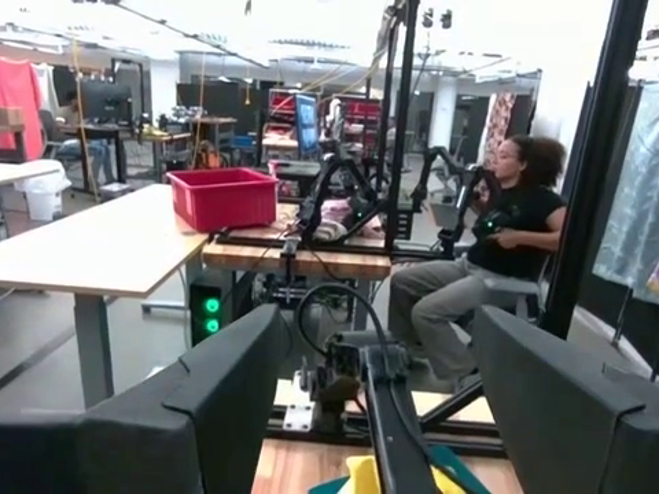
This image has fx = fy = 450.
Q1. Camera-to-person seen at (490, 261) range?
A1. 216 cm

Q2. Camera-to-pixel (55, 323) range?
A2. 299 cm

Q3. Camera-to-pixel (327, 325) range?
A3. 301 cm

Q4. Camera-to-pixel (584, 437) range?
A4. 6 cm

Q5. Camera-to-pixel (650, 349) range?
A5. 275 cm

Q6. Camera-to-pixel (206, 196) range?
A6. 207 cm

